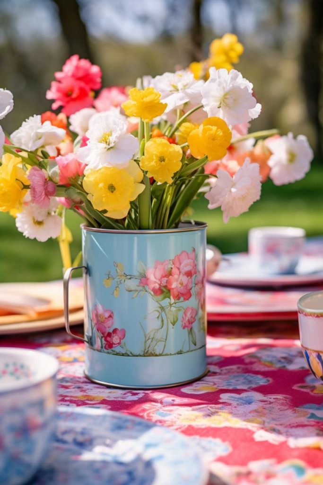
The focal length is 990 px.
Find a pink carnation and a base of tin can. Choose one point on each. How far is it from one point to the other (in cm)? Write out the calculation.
Pink carnation: at (81, 72), depth ≈ 111.3 cm
Base of tin can: at (146, 387), depth ≈ 99.9 cm
Offset in the image plane ≈ 34.4 cm
Depth offset = 111.3 − 99.9 = 11.4 cm
Total distance = √(offset in the image plane² + depth offset²) = √(34.4² + 11.4²) = 36.2 cm
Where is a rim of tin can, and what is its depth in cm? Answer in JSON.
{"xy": [149, 231], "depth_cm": 98.4}
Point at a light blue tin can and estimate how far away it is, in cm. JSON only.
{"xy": [144, 306], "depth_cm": 99.7}
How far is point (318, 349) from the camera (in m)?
0.922
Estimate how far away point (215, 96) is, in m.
0.971
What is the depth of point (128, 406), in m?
0.948
